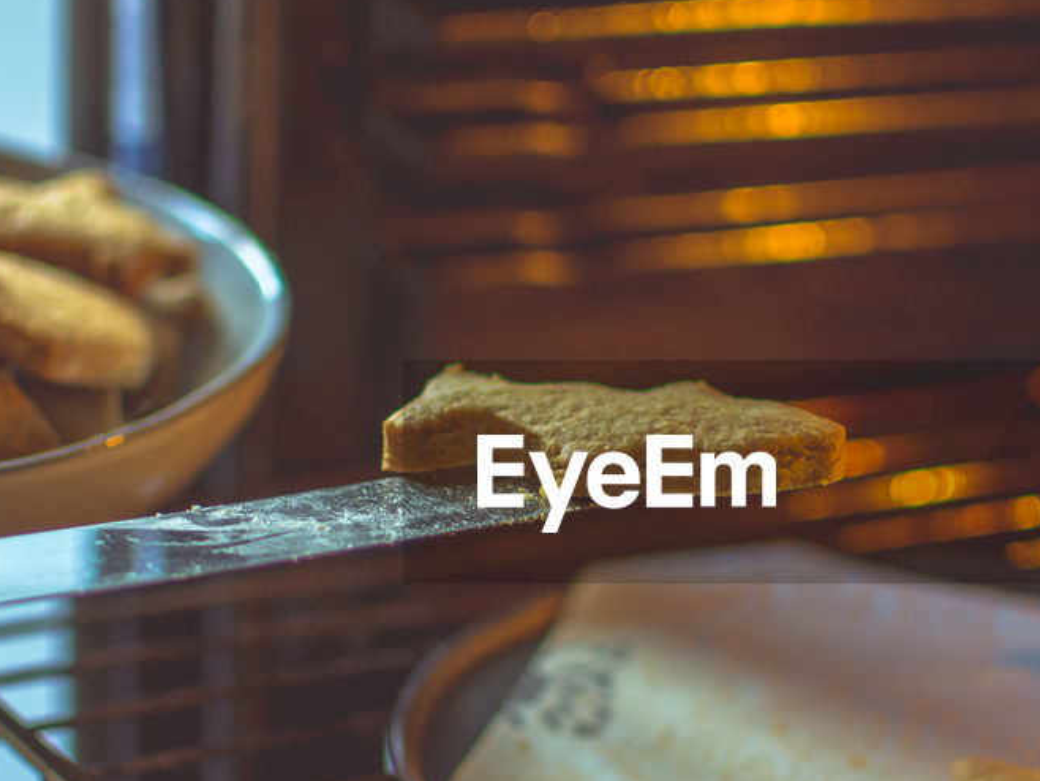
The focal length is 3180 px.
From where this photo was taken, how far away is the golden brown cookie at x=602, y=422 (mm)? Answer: ~603mm
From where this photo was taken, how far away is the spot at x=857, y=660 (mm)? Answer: ~789mm
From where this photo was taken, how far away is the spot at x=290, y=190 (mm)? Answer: ~824mm
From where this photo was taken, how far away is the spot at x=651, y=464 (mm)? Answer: ~589mm
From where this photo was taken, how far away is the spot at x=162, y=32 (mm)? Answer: ~842mm
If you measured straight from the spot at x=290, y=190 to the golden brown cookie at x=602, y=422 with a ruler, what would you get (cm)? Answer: ~24.4cm
